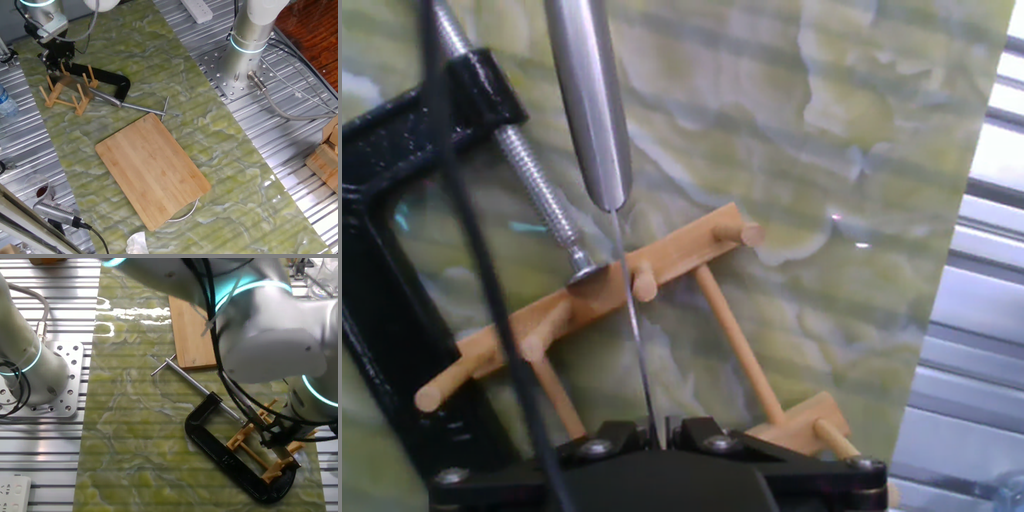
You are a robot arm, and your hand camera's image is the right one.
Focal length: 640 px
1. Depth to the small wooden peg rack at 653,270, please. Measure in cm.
33.0
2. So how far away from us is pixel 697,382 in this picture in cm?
35.2
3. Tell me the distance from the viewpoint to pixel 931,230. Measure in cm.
35.2
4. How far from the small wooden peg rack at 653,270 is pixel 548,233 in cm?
6.2
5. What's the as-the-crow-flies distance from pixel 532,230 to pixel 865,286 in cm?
18.3
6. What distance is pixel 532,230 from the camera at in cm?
34.2
